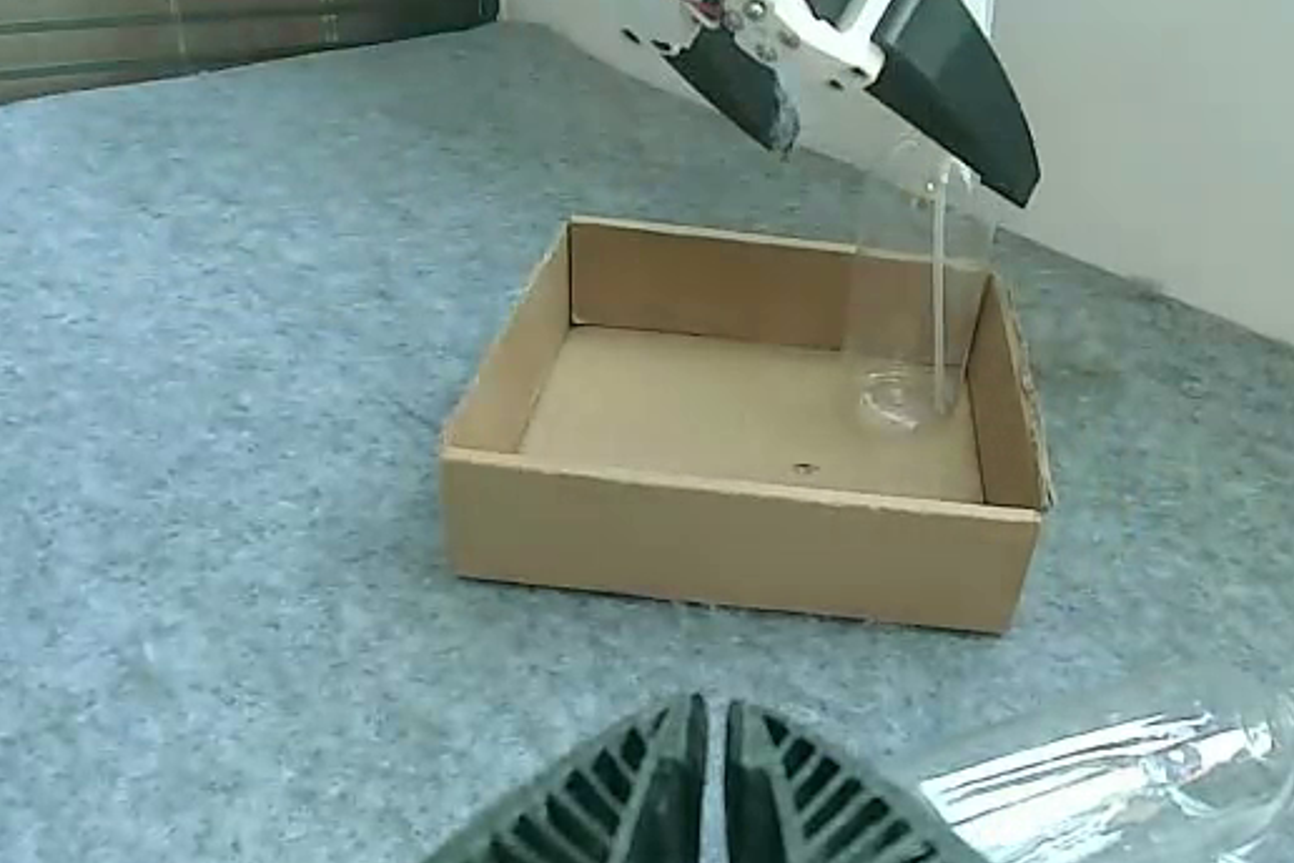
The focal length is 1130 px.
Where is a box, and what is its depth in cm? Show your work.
Pixel: (738, 518)
Opposite edges: (466, 390), (1045, 453)
Span in pixels = √((1045 - 466)² + (453 - 390)²) = 582 px
Real span ≈ 15.7 cm
Distance from the camera = focal length · real span / span in pixels = 1130 · 15.7 / 582 = 30.5 cm
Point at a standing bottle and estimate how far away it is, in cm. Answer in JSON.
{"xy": [924, 279], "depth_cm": 35.5}
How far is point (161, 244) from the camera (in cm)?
44.3
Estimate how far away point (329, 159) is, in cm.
52.7
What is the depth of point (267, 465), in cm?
33.7
